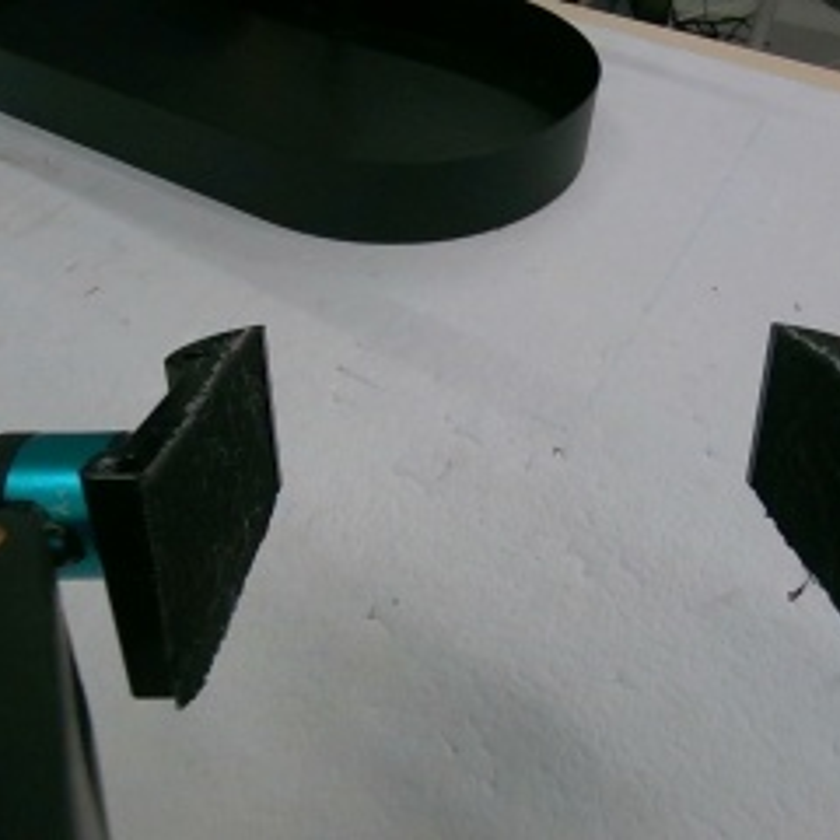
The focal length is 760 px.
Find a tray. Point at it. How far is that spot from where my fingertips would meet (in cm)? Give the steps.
Where the fingertips would meet: pixel (514, 463), depth ≈ 11.2 cm
Tray: pixel (292, 106), depth ≈ 31.2 cm
Forward = object depth − fingertip depth = 31.2 − 11.2 = 20.0 cm
Right of the fingertips ≈ -7.5 cm
Down from the fingertips ≈ -13.5 cm
Total distance = √(forward² + right² + down²) = √(20.0² + (-7.5)² + (-13.5)²) = 25.3 cm
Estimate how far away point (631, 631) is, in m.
0.16
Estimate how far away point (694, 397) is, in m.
0.21
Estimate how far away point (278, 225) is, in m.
0.26
